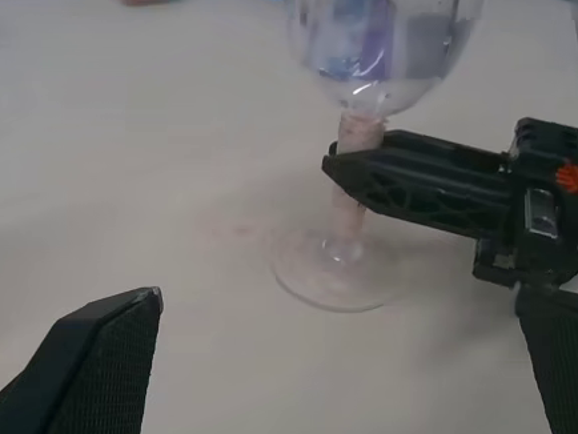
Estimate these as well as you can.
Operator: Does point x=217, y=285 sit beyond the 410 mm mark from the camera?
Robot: no
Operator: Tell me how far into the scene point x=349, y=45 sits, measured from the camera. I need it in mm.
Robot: 173 mm
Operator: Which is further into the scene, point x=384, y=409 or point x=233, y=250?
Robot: point x=233, y=250
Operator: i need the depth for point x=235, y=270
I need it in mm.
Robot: 250 mm
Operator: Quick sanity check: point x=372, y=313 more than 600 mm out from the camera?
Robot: no
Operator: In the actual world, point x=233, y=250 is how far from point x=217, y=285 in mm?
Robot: 25 mm
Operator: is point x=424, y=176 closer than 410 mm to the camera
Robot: yes
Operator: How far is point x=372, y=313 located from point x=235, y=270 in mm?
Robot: 68 mm
